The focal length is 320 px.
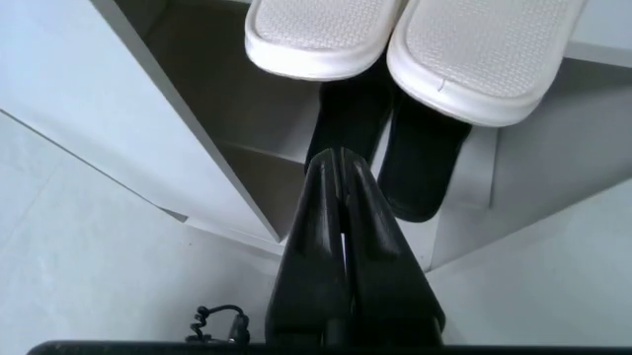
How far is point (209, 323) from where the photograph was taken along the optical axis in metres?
0.671

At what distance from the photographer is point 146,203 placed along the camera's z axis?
2.685 feet

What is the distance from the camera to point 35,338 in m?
0.669

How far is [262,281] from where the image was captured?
695 mm

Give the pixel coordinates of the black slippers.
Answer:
(420, 168)
